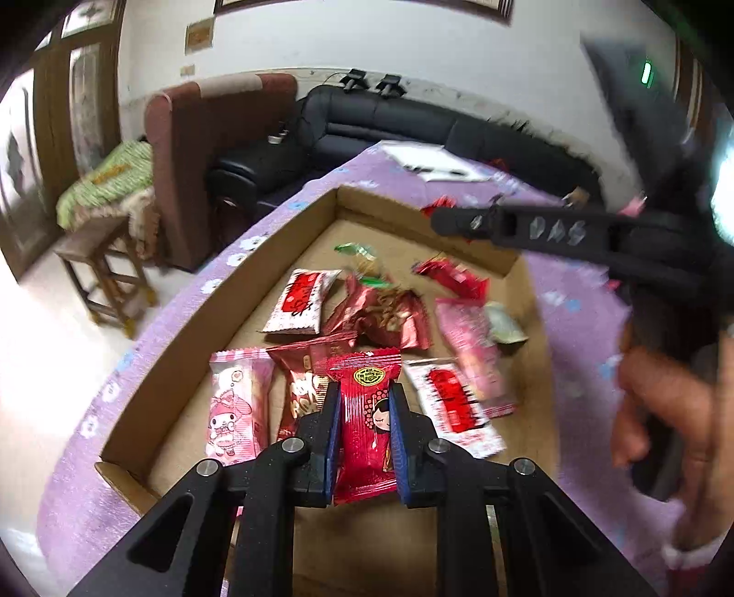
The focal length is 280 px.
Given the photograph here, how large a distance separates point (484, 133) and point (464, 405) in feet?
4.866

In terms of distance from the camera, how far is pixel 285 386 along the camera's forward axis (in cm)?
15.3

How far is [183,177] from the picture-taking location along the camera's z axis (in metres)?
0.891

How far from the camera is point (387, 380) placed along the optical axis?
0.384 feet

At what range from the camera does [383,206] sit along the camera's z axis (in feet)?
0.871

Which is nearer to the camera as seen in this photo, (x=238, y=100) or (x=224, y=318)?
(x=224, y=318)

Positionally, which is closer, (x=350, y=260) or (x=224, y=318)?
(x=224, y=318)

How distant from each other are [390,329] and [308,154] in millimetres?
1447

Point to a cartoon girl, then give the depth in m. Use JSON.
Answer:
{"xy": [380, 418], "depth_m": 0.107}

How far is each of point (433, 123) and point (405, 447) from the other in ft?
4.890

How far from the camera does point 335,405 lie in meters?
0.102

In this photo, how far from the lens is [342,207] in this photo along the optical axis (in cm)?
27.8

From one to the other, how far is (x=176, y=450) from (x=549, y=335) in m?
0.305

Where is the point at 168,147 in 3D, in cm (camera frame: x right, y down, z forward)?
(-74.5, -64.9, 74.1)

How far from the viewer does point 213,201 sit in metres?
1.105

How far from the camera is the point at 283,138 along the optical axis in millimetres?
1215

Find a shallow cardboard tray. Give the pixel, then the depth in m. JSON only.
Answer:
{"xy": [293, 229], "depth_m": 0.216}

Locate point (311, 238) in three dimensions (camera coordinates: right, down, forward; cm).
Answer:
(-4.7, -7.1, 24.7)

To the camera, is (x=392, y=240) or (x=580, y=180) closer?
(x=392, y=240)
